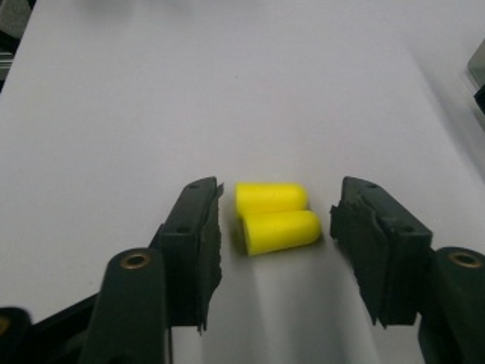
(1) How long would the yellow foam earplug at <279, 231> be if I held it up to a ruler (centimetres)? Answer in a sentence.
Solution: The real-world length of the yellow foam earplug at <279, 231> comes to approximately 2.4 cm.
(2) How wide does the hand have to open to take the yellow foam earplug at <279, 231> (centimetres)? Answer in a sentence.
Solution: The real width of the yellow foam earplug at <279, 231> is roughly 1.1 cm.
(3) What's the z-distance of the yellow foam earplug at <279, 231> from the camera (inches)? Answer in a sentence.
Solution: Relative to the camera, the yellow foam earplug at <279, 231> sits at a depth of 4.0 in.
